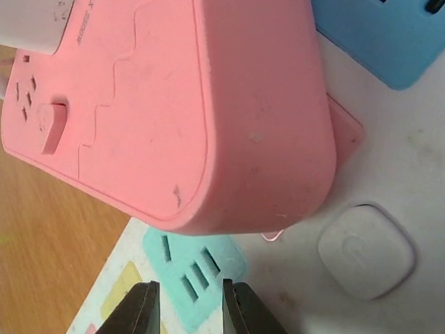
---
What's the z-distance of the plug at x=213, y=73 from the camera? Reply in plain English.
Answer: The plug at x=213, y=73 appears at a camera distance of 6.0 cm.
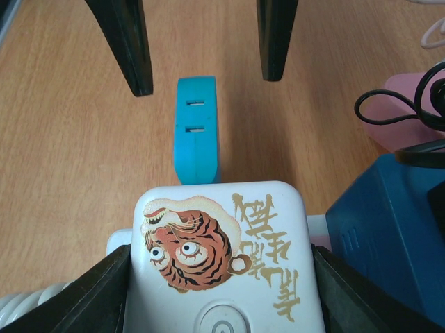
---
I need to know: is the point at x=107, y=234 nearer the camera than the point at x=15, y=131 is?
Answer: yes
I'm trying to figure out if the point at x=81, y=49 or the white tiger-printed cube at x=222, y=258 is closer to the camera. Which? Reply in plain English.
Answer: In this photo, of the point at x=81, y=49 and the white tiger-printed cube at x=222, y=258, the one closer to the camera is the white tiger-printed cube at x=222, y=258.
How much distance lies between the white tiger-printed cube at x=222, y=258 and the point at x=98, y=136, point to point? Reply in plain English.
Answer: The white tiger-printed cube at x=222, y=258 and the point at x=98, y=136 sit about 16.7 cm from each other.
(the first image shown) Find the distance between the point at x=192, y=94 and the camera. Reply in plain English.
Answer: Looking through the camera, the point at x=192, y=94 is about 6.2 cm away.
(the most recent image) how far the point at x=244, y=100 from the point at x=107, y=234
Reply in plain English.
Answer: In the real scene, the point at x=244, y=100 and the point at x=107, y=234 are separated by 14.0 cm, point to point.
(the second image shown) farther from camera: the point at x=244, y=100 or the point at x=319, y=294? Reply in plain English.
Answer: Measured from the camera, the farther of the point at x=244, y=100 and the point at x=319, y=294 is the point at x=244, y=100.
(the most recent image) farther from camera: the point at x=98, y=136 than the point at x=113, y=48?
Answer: yes
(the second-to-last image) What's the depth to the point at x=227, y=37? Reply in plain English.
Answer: Looking through the camera, the point at x=227, y=37 is about 6.3 cm away.
